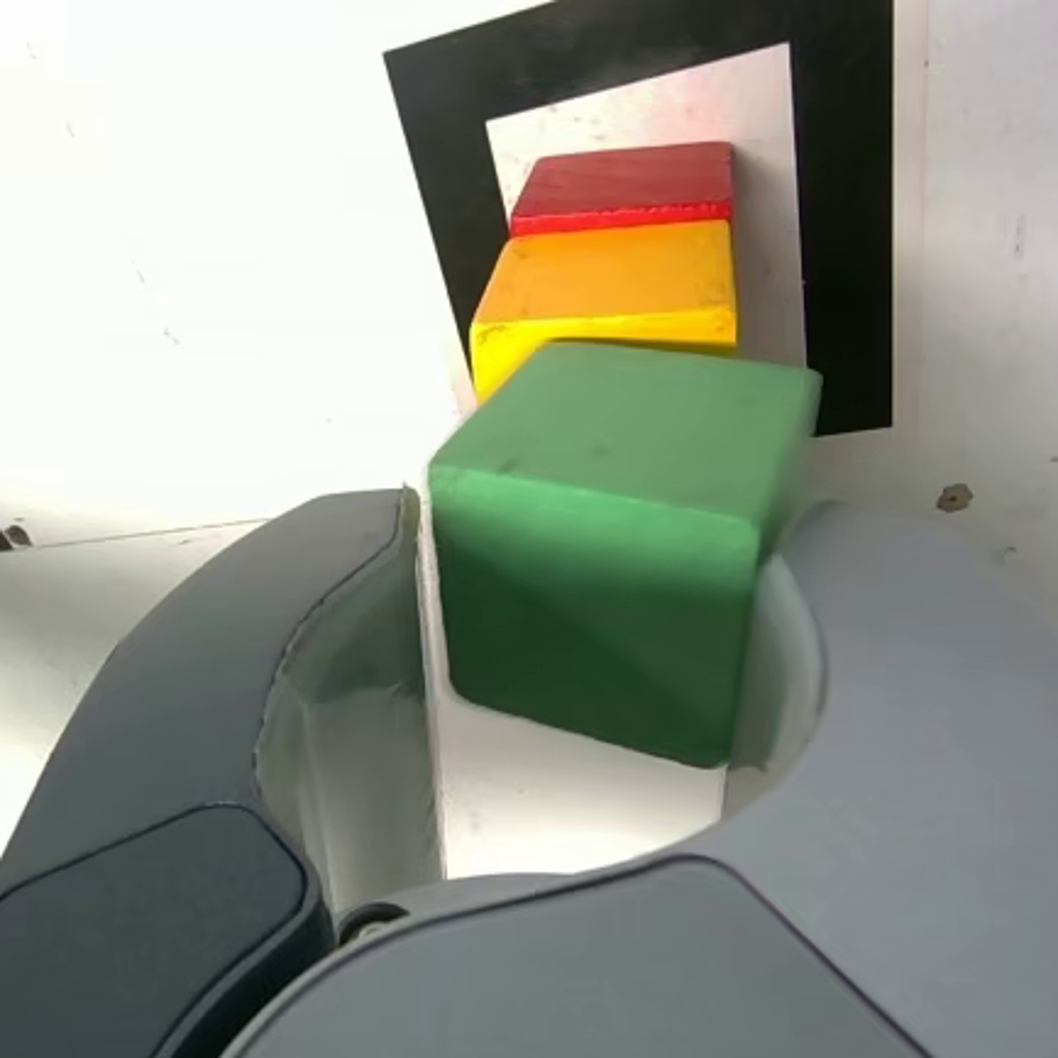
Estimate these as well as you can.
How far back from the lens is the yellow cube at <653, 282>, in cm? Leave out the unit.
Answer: 15.0
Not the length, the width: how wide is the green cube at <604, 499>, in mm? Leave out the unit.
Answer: 37
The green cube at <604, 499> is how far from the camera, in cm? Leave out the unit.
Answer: 10.3
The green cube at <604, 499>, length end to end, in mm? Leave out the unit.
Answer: 53
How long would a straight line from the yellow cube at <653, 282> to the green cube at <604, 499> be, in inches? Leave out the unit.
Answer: 2.5
